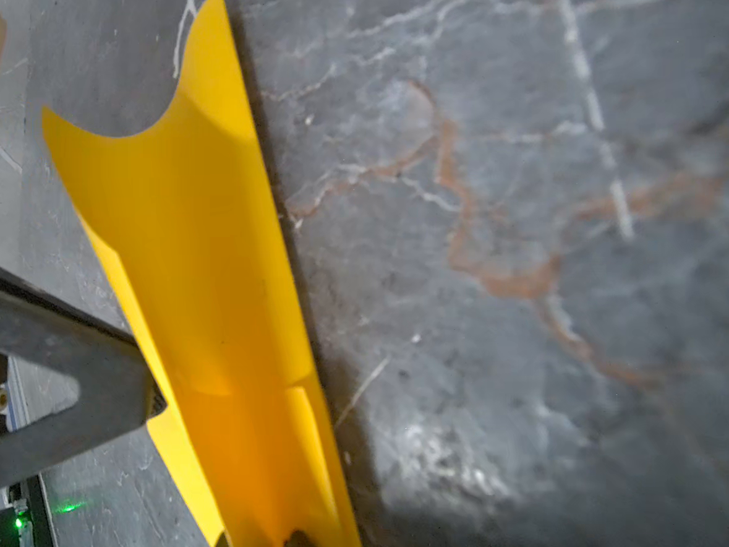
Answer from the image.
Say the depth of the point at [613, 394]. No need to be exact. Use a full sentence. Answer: Looking through the camera, the point at [613, 394] is about 59mm away.
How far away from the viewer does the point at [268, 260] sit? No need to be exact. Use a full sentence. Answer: From where the picture was taken, the point at [268, 260] is about 98mm away.
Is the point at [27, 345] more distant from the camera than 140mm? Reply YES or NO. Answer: NO.
